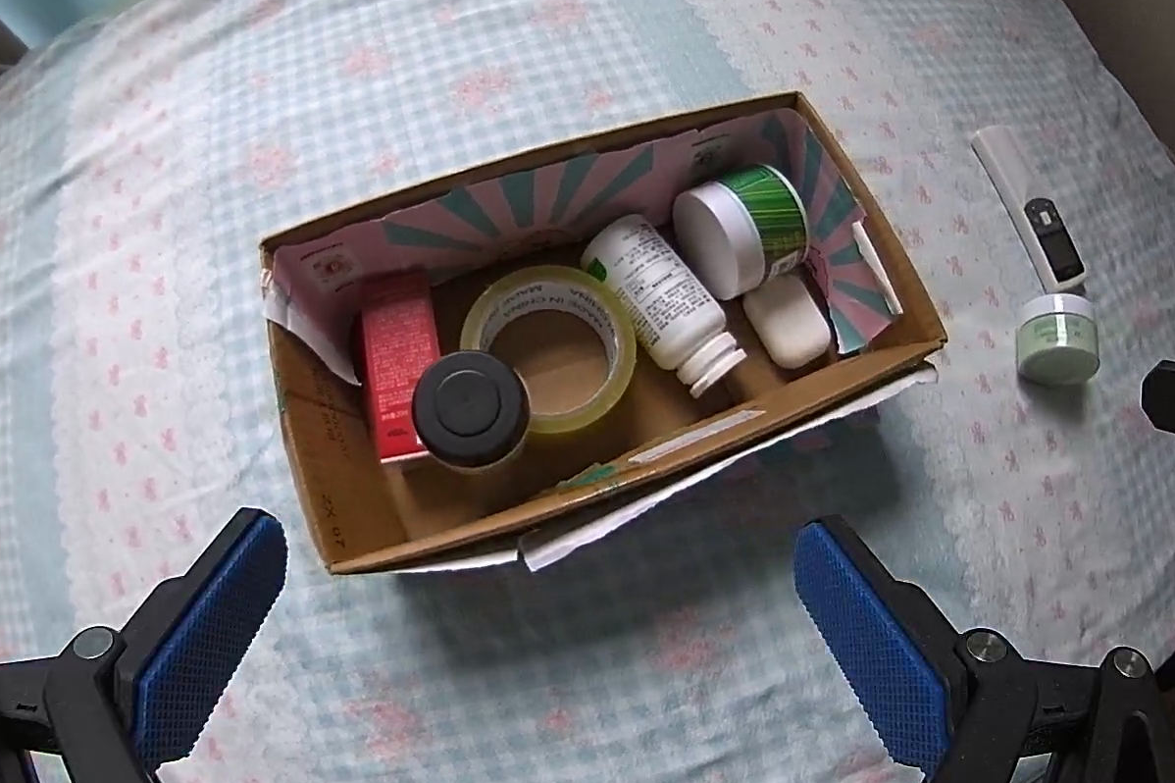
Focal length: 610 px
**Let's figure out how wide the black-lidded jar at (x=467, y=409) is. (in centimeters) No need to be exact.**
5 centimeters

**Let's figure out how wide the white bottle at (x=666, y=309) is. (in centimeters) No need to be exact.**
4 centimeters

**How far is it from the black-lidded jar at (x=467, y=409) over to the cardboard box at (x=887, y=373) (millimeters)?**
199 millimeters

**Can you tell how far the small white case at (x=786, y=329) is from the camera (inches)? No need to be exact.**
14 inches

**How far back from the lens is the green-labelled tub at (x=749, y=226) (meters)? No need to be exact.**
0.31 meters

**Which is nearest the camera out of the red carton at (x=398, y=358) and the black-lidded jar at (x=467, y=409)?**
The black-lidded jar

